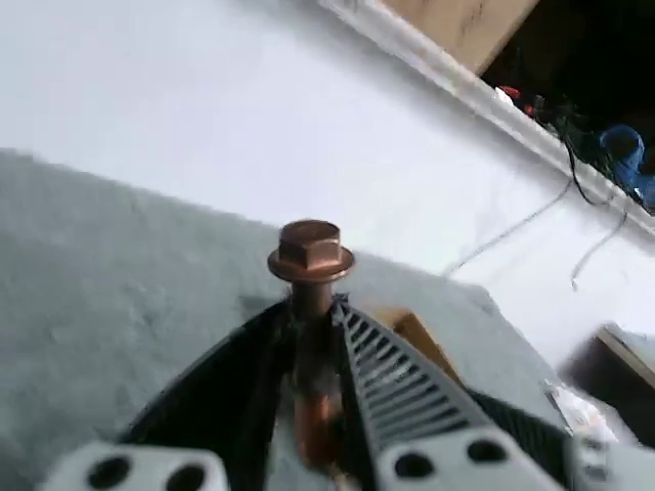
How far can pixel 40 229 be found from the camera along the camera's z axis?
14.30 inches

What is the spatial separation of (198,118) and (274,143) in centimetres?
8.3

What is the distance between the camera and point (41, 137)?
394 millimetres

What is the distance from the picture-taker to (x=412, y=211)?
2.042 feet

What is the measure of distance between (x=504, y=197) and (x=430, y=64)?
0.270 meters

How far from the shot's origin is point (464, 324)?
683 millimetres

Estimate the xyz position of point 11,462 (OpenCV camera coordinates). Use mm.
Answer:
(-145, 99, 210)

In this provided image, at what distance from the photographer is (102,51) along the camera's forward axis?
1.239 ft

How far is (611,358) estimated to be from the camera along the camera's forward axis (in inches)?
41.33

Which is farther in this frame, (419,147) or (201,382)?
(419,147)

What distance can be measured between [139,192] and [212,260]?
0.097 m

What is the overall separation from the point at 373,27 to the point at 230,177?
8.05 inches

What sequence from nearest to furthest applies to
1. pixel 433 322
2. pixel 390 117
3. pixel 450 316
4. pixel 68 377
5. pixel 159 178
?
1. pixel 68 377
2. pixel 159 178
3. pixel 390 117
4. pixel 433 322
5. pixel 450 316

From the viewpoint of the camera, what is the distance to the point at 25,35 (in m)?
0.350

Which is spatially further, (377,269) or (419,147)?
(377,269)

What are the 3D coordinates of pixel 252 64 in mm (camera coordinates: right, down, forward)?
(-71, -169, 431)

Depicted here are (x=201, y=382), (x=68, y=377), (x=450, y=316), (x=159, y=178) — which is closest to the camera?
(x=201, y=382)

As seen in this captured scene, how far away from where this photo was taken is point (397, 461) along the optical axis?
0.072m

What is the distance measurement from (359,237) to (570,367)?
72.3 cm

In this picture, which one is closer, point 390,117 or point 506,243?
point 390,117

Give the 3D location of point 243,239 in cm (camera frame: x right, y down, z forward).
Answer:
(-9.9, -0.8, 53.6)

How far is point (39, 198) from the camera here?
0.397 meters

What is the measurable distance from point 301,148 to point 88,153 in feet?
0.678
